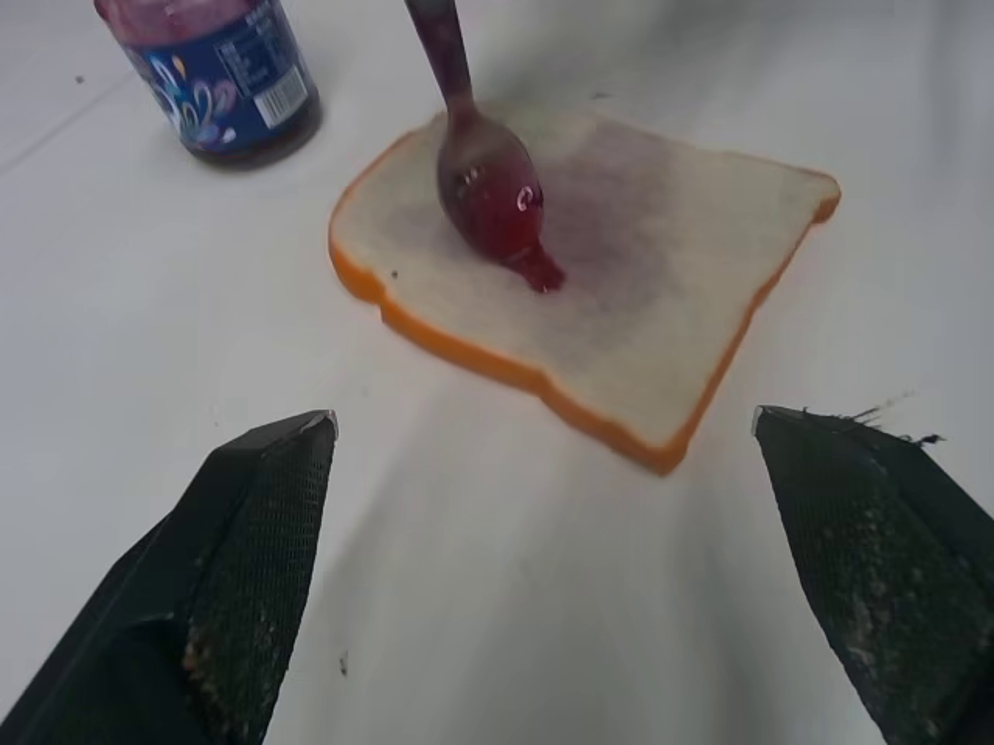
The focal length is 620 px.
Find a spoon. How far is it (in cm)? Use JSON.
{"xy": [491, 197], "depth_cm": 15.6}
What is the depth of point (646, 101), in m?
0.23
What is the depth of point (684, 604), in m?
0.14
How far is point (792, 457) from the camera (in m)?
0.09
